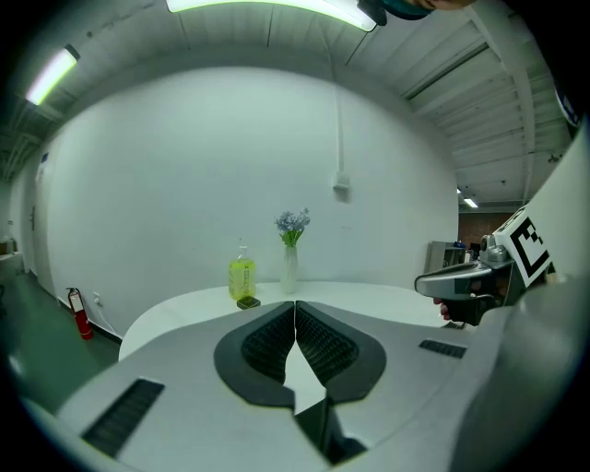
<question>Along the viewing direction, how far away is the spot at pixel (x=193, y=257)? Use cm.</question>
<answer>63 cm</answer>
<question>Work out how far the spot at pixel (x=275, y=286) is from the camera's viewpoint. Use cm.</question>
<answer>66 cm</answer>
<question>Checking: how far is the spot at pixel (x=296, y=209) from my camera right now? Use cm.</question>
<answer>73 cm</answer>
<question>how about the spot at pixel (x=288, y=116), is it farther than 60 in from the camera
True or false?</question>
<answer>False</answer>
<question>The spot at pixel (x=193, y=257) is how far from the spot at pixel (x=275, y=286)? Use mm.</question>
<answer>454 mm</answer>
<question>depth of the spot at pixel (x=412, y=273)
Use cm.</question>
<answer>96 cm</answer>
